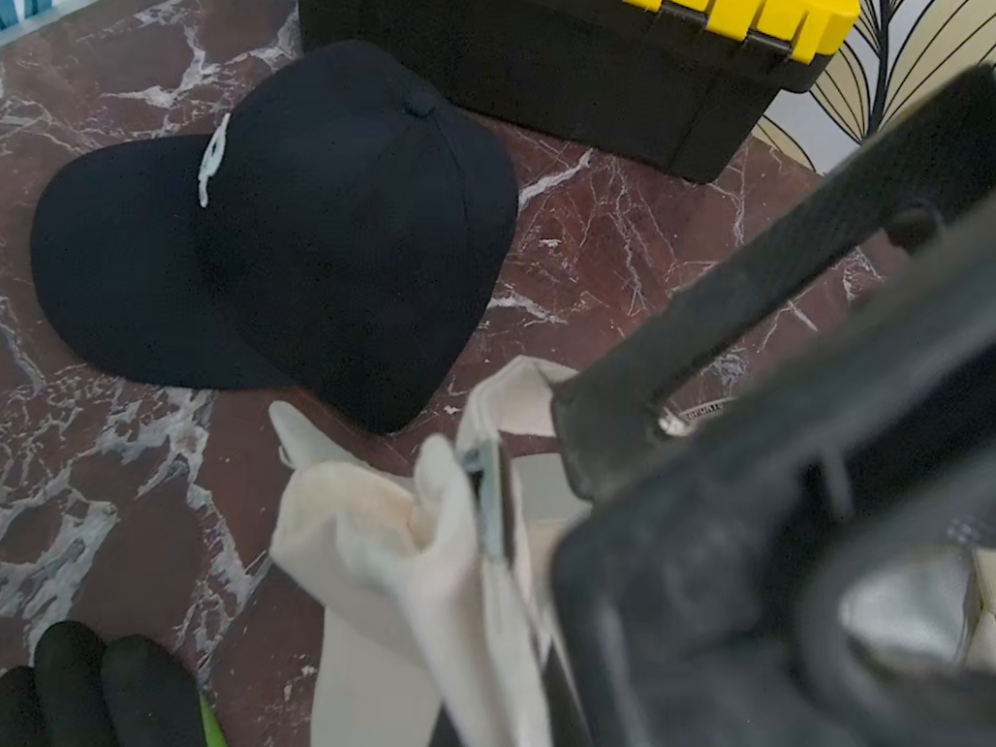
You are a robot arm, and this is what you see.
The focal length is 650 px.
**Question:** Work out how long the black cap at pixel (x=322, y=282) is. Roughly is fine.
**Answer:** It comes to about 24 cm.

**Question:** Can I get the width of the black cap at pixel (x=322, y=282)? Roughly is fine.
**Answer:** 16 cm, roughly.

